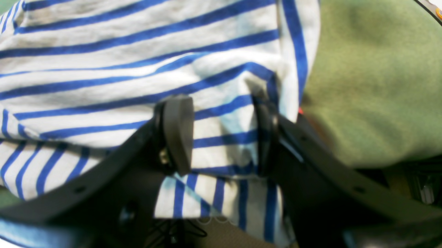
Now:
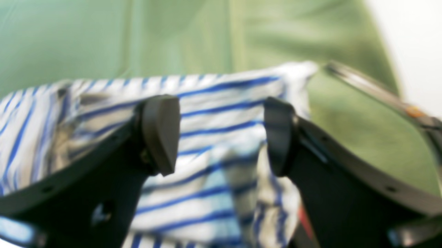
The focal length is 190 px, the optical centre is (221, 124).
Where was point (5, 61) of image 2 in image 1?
out of view
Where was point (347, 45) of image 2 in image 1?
out of view
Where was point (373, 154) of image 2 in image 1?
[400, 55]
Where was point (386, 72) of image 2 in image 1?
out of view
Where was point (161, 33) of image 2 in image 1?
out of view
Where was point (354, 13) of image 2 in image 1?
out of view
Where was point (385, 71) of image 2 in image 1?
out of view
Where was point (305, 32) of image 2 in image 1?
out of view
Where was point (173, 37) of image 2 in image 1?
out of view
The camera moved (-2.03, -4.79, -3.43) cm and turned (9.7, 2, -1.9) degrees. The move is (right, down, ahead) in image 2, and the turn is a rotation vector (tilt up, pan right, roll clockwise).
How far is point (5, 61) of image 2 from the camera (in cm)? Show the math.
In image 1: out of view, so can't triangulate
Depth by eye ~ 25.3 cm
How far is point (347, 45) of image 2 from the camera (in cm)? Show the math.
In image 1: out of view, so can't triangulate
Depth by eye ~ 21.5 cm
